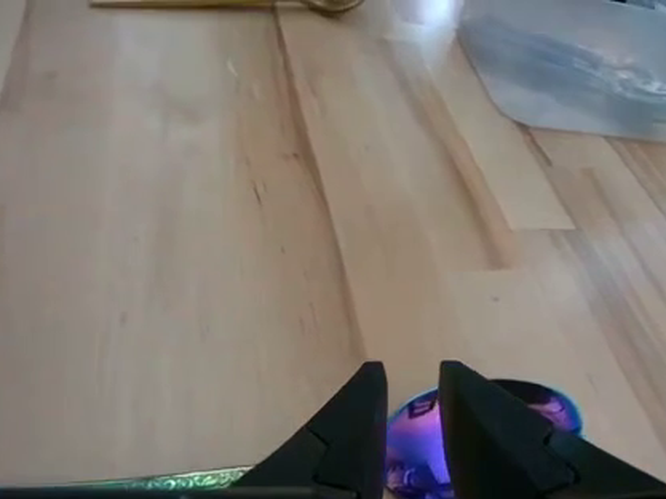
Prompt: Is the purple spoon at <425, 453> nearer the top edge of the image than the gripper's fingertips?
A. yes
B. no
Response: B

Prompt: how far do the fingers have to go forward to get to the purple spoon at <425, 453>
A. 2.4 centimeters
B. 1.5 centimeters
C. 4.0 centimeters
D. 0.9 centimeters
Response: C

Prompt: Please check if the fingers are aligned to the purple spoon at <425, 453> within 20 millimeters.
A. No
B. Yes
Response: A

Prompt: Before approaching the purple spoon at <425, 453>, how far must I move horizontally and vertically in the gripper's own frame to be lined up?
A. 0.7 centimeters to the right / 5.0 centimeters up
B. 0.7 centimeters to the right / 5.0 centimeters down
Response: B

